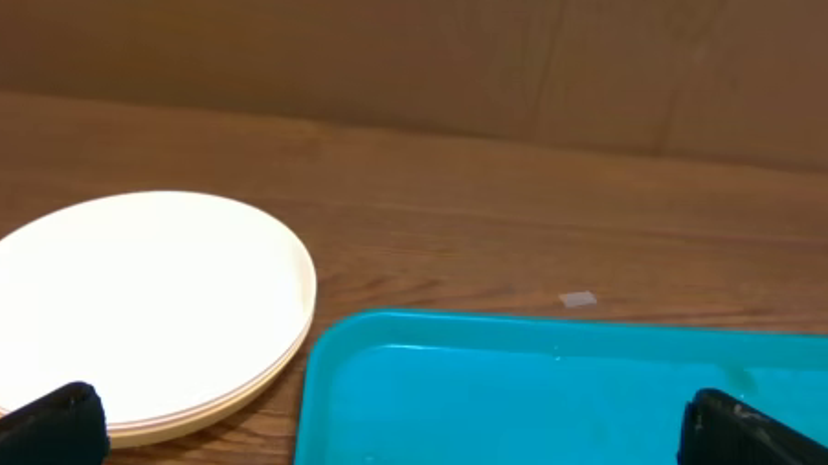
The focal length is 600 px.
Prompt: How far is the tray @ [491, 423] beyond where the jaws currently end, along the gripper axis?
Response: 15.2 cm.

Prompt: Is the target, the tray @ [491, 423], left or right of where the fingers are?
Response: Right.

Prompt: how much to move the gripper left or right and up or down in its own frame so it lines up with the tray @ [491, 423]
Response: 4.9 cm right, 16.1 cm down.

